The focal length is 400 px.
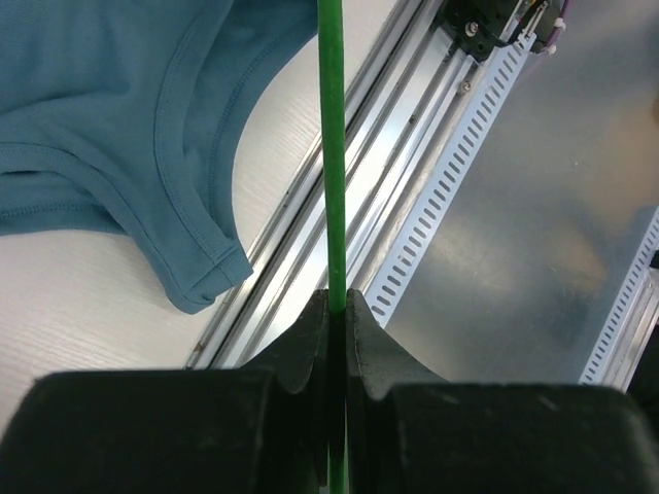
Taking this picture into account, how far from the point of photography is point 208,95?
296 millimetres

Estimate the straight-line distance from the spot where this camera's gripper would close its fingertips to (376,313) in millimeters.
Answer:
250

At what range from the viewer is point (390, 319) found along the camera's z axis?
1.317 feet

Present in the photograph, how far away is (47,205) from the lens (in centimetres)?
26.1

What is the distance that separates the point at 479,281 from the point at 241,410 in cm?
45.0

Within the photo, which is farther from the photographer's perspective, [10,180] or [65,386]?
[10,180]

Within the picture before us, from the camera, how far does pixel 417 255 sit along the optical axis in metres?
0.41

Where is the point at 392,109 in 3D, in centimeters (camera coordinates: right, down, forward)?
(5.5, -13.0, 37.7)

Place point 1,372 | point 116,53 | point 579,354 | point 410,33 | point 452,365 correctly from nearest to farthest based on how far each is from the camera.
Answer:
1. point 116,53
2. point 1,372
3. point 410,33
4. point 452,365
5. point 579,354

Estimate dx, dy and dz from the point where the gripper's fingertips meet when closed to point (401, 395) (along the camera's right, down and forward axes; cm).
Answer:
(0.4, -0.7, -11.7)

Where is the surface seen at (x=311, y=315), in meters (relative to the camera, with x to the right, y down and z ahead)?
(-0.007, 0.019, 0.113)

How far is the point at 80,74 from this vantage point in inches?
9.51

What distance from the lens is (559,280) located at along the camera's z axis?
20.16 inches

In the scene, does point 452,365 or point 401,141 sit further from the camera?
point 452,365

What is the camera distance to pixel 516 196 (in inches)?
18.05

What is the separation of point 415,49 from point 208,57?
0.646 ft

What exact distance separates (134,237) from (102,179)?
0.04 m

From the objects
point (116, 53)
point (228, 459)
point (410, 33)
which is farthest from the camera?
point (410, 33)

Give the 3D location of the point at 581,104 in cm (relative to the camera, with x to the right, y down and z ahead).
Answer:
(30.3, -17.6, 48.9)

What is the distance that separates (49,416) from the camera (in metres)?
0.03

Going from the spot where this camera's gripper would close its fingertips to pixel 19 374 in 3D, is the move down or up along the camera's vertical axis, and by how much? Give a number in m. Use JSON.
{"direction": "down", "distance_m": 0.067}

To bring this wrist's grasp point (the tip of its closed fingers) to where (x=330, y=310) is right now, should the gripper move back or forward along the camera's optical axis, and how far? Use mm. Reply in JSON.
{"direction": "back", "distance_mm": 30}

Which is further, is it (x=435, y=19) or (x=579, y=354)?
(x=579, y=354)

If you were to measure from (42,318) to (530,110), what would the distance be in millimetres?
502

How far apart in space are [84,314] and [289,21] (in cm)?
26.5

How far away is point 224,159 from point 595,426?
0.30 meters

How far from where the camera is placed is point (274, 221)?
0.34 meters
